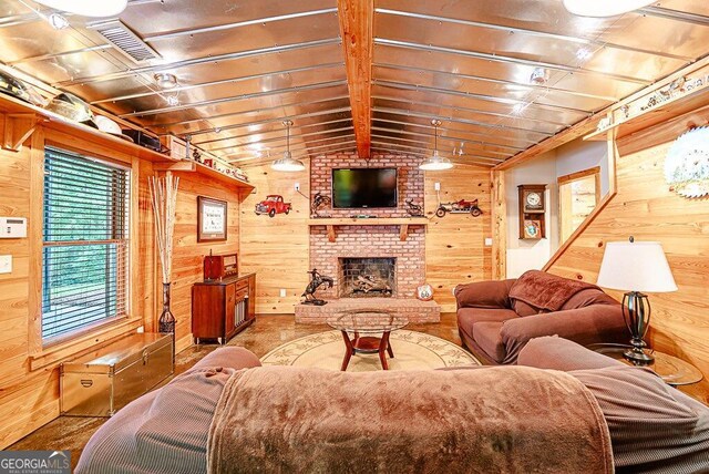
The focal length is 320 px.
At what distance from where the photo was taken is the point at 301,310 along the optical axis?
486 centimetres

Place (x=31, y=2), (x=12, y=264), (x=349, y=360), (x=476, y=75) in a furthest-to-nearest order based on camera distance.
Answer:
(x=349, y=360) > (x=476, y=75) > (x=12, y=264) > (x=31, y=2)

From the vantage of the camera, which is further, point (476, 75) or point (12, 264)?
point (476, 75)

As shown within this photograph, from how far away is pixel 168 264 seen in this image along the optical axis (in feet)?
11.0

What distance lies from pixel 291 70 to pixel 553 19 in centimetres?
181

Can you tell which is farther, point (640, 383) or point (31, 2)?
point (31, 2)

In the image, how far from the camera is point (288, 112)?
11.3ft

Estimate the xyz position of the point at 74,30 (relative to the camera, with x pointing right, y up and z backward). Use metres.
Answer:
(-1.57, 1.16, -1.82)

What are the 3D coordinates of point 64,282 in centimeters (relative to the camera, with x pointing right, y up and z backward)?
(-222, -35, -248)

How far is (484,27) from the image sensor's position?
6.53 ft

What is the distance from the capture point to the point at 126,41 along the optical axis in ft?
6.39

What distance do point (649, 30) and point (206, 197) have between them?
449cm

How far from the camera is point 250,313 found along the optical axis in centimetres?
496

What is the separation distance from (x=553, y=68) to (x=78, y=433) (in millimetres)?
4135

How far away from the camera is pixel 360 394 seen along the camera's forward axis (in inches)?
32.1

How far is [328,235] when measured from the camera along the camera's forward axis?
5.38 metres

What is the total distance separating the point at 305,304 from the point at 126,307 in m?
2.37

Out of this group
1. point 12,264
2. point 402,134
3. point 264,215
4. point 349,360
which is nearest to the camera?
point 12,264

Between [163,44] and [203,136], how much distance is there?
6.01 feet

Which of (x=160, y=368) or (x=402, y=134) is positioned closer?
(x=160, y=368)

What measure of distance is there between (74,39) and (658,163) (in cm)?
405

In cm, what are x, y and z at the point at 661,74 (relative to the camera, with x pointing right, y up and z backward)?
(211, 111, -222)

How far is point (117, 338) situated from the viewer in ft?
9.34
